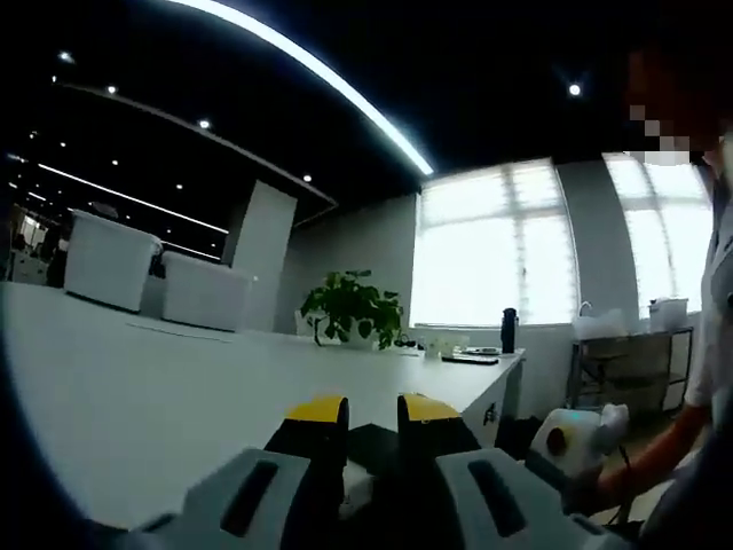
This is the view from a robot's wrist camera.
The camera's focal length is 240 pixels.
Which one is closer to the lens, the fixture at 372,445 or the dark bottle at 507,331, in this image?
The fixture.
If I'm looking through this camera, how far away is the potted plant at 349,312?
0.94 m.
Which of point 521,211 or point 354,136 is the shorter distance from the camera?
Point 521,211.
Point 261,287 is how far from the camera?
2.94 m.
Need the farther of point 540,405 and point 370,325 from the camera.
Point 540,405.
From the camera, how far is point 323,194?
3.38 m.
